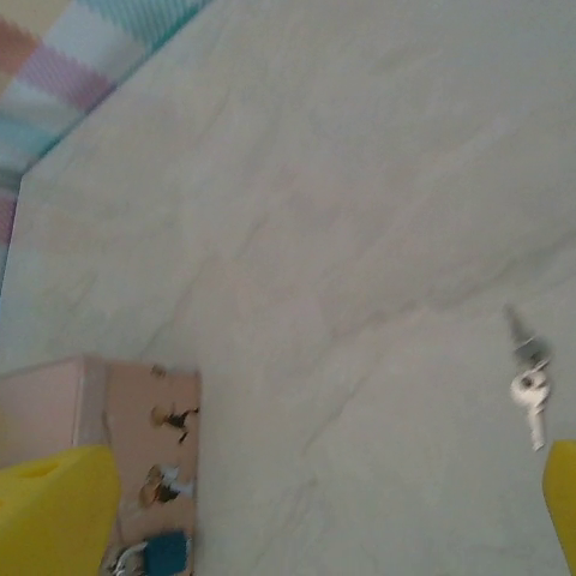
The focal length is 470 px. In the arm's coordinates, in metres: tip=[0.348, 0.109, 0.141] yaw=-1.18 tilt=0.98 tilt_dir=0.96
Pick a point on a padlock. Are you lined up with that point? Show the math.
Padlock: pixel (167, 555)
Going straight down, the gripper lands at: (532, 453)
Error right in the picture ≈ -0.219 m
Error up in the picture ≈ -0.059 m
Picture right, in the arm's axes = (cos(yaw), sin(yaw)) = (cos(-1.18), sin(-1.18)) = (0.381, -0.925)
Picture up, in the arm's axes = (-sin(yaw), cos(yaw)) = (0.925, 0.381)
Move = error right * picture right + error up * picture up = -0.219 * (0.381, -0.925) + (-0.059) * (0.925, 0.381) = (-0.138, 0.180) m
Target = tip + move = (0.348, 0.109) + (-0.138, 0.180) = (0.210, 0.289) m
Distance to move = sqrt((-0.138)^2 + 0.180^2) = 0.227 m
Lined up (within 0.02 m)? 0.227 >= 0.02, so no
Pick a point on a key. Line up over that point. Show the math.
Key: pixel (529, 382)
Going straight down, the gripper lands at: (532, 453)
Error right in the picture ≈ 0.004 m
Error up in the picture ≈ 0.028 m
Picture right, in the arm's axes = (cos(yaw), sin(yaw)) = (cos(-1.18), sin(-1.18)) = (0.381, -0.925)
Picture up, in the arm's axes = (-sin(yaw), cos(yaw)) = (0.925, 0.381)
Move = error right * picture right + error up * picture up = 0.004 * (0.381, -0.925) + 0.028 * (0.925, 0.381) = (0.027, 0.007) m
Target = tip + move = (0.348, 0.109) + (0.027, 0.007) = (0.375, 0.116) m
Distance to move = sqrt(0.027^2 + 0.007^2) = 0.028 m
Lined up before the move (within 0.02 m)? 0.028 >= 0.02, so no
